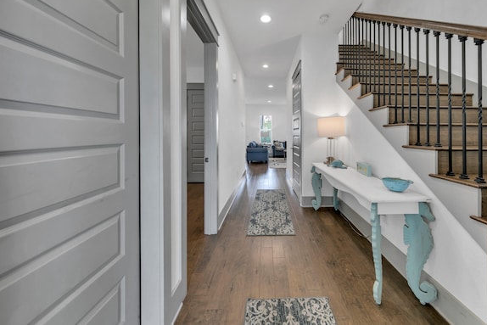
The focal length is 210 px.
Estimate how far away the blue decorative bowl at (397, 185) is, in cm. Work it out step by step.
Opposite edges: (381, 179), (412, 184)
True span ≈ 22.3 cm
Span in the image = √((412 − 381)² + (184 − 179)²) = 31 px
Depth = focal length × true span ÷ span in the image = 210 × 22.3 ÷ 31 = 151.1 cm
